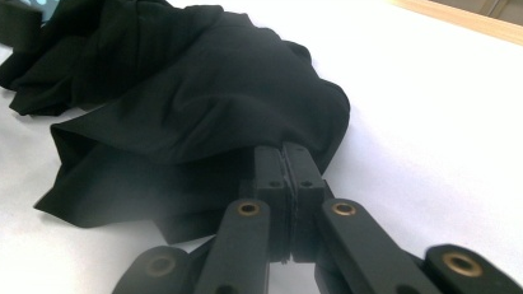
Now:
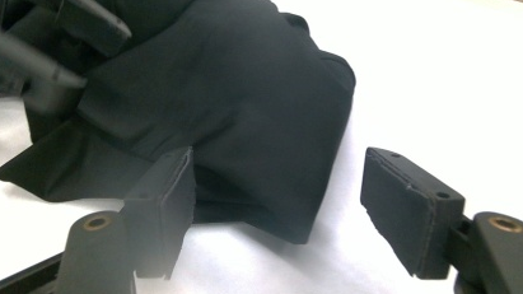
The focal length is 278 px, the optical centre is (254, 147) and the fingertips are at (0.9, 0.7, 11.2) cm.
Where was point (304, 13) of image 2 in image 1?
[305, 42]
